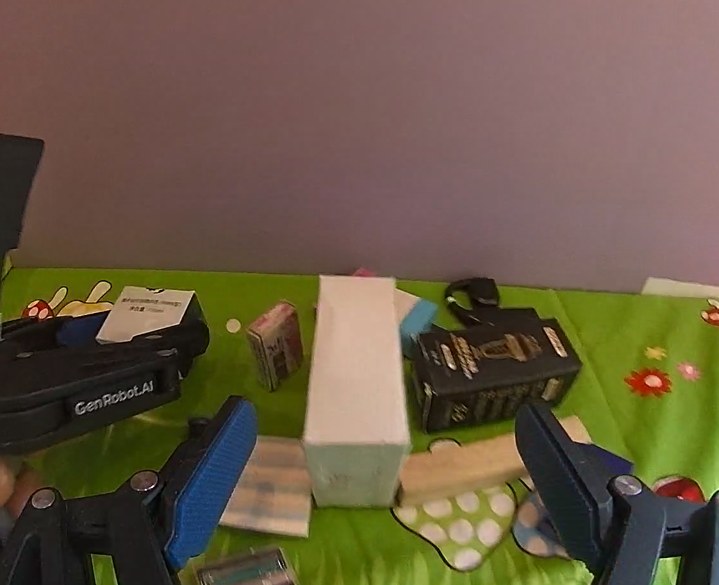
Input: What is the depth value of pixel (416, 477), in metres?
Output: 0.150 metres.
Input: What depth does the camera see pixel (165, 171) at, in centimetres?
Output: Roughly 24.2 centimetres from the viewpoint.
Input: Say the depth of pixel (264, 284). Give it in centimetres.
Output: Looks like 27.4 centimetres.
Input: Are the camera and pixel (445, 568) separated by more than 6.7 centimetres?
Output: yes
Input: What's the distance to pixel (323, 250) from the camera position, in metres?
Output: Roughly 0.274 metres from the viewpoint.
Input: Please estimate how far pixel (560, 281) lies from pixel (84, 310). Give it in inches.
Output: Estimated: 14.3 inches.
